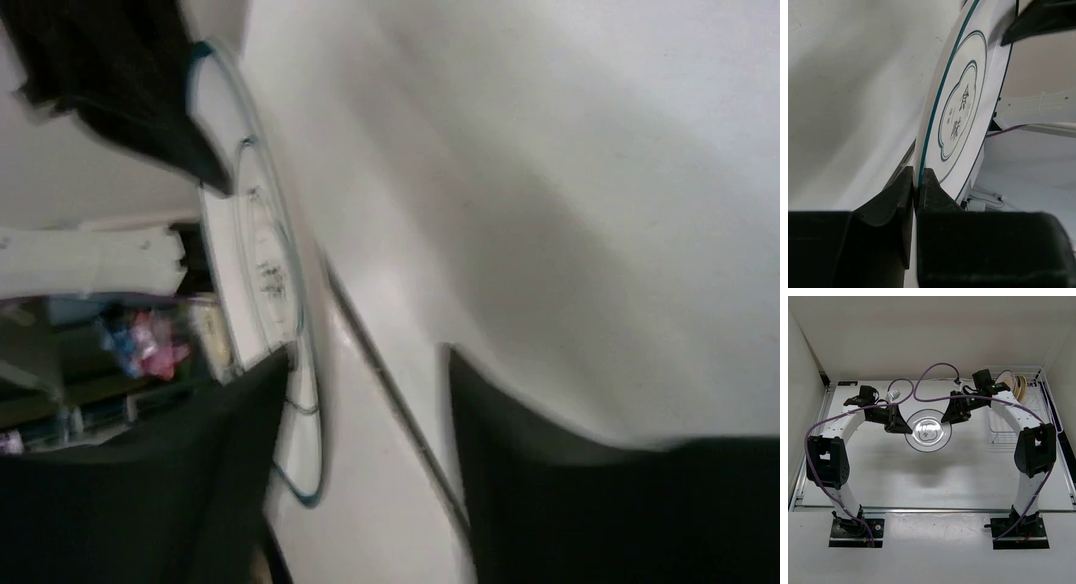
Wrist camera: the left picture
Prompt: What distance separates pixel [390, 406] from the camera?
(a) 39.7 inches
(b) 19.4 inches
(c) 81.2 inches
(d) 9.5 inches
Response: b

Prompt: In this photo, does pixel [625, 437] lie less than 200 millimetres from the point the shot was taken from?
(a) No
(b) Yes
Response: a

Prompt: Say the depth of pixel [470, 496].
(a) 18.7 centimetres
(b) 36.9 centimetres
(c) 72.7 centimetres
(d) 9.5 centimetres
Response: d

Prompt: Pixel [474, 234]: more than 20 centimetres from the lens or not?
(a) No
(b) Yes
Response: b

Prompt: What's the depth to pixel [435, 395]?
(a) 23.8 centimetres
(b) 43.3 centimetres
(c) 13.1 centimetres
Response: b

